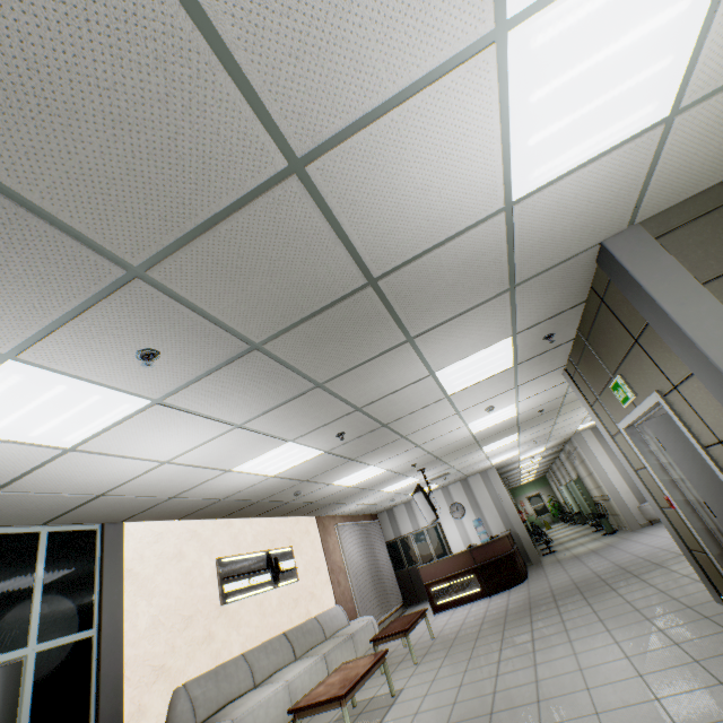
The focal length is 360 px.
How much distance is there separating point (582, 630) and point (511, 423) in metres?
3.79

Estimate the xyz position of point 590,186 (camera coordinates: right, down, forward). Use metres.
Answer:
(1.53, -1.17, 2.42)

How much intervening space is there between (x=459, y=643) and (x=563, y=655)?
2622mm

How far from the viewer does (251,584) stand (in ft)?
22.8

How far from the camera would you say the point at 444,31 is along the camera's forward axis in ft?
4.64

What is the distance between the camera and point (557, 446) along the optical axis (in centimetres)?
1453

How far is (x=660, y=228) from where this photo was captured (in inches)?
114

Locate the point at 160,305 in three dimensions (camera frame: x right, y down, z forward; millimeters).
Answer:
(-1179, -329, 2125)

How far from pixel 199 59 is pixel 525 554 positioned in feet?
48.6

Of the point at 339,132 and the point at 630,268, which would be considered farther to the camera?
the point at 630,268

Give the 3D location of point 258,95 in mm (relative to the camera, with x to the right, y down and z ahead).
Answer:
(-404, -1040, 1413)

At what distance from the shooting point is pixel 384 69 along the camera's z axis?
1.46 metres

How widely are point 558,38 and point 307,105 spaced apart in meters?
1.14

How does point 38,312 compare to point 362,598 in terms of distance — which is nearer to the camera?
point 38,312

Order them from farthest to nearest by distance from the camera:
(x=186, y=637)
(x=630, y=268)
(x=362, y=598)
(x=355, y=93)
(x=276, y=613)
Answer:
(x=362, y=598)
(x=276, y=613)
(x=186, y=637)
(x=630, y=268)
(x=355, y=93)

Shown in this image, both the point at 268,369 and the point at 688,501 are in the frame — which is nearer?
the point at 268,369

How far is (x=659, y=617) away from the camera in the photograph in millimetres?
4547

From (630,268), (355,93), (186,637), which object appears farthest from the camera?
(186,637)

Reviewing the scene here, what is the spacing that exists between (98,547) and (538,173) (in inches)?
257

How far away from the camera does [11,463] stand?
3057 millimetres

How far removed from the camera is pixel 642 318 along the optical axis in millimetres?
3029

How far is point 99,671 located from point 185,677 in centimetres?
133

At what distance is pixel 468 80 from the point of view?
160 cm
